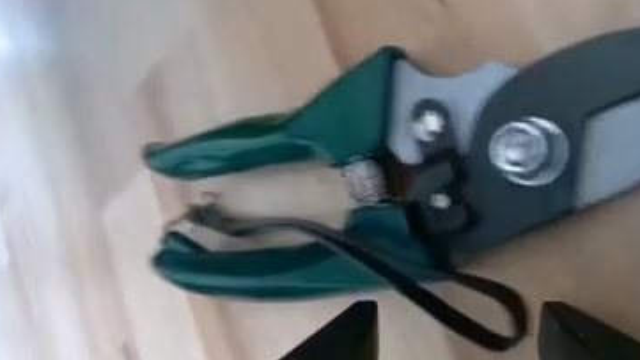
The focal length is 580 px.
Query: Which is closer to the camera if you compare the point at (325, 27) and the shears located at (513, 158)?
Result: The shears located at (513, 158).
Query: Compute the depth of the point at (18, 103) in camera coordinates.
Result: ~28.9cm.
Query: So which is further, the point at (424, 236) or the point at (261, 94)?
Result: The point at (261, 94).
